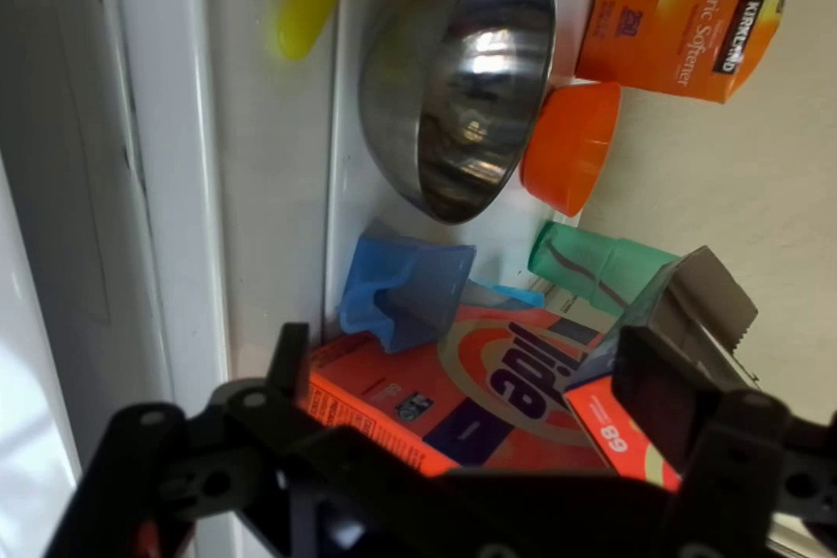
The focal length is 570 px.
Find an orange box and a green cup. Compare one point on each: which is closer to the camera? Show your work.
Orange box: pixel (680, 47), depth ≈ 46.3 cm
Green cup: pixel (601, 266), depth ≈ 65.1 cm
Depths: 46.3 < 65.1
Closer: orange box
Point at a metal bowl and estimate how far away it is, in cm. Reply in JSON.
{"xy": [457, 68], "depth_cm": 26.3}
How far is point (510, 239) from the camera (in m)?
0.575
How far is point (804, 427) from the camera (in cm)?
11.5
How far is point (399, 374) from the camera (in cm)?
31.6
